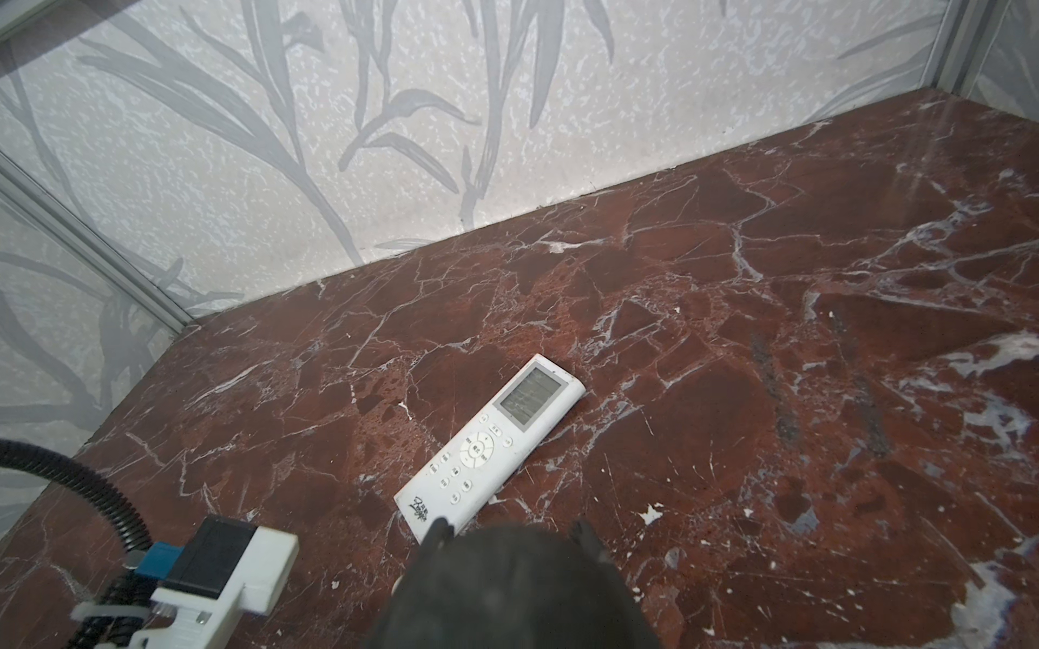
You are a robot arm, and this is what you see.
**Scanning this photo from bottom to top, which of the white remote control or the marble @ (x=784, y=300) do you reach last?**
the marble

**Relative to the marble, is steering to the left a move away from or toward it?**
away from

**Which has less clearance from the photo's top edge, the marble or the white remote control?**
the marble

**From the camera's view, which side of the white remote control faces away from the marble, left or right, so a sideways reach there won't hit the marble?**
left

